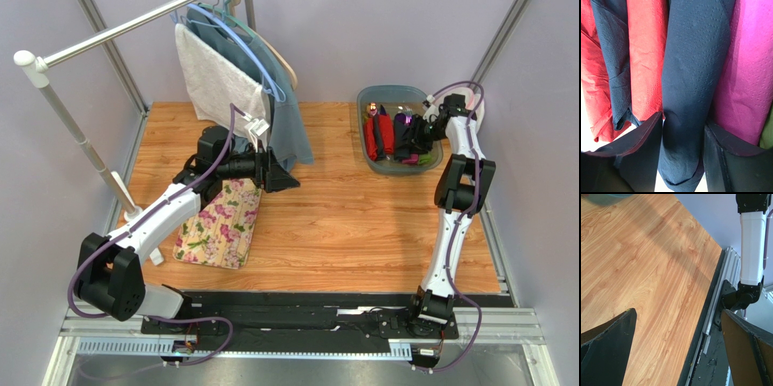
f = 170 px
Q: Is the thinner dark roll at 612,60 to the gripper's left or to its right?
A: left
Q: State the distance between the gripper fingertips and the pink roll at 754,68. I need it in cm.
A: 7.7
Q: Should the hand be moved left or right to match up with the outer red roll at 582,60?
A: left
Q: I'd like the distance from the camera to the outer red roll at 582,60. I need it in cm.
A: 16.0
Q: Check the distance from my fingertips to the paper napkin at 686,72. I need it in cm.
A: 5.9
